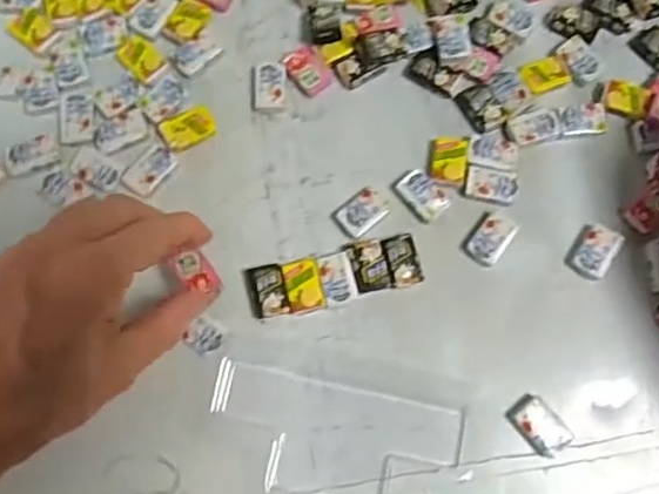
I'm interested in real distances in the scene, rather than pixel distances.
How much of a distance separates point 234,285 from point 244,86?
0.362 ft

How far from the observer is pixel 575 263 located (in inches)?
13.53

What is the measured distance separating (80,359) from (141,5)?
210mm

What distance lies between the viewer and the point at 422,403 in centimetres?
33.4

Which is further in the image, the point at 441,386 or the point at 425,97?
the point at 425,97

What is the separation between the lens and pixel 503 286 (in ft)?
1.120

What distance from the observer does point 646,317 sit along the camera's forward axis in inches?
13.45

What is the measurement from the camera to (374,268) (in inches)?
13.39

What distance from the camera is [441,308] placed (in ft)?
1.111

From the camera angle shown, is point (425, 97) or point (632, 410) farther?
point (425, 97)

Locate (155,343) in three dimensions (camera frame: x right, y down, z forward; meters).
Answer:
(-0.073, 0.040, 0.292)

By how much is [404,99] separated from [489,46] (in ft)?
0.181

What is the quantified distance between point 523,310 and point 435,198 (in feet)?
0.232

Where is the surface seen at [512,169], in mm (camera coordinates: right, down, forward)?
(96, -41, 352)

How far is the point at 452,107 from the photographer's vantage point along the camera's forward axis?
36.6 cm

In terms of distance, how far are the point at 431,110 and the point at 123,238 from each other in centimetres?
17.9

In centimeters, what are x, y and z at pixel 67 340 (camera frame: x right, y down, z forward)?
(-9.4, 3.3, 25.1)

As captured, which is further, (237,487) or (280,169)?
(280,169)

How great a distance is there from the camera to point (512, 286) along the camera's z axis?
1.121 ft

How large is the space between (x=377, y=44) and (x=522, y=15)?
0.086 meters

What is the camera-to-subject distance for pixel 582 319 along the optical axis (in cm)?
34.2
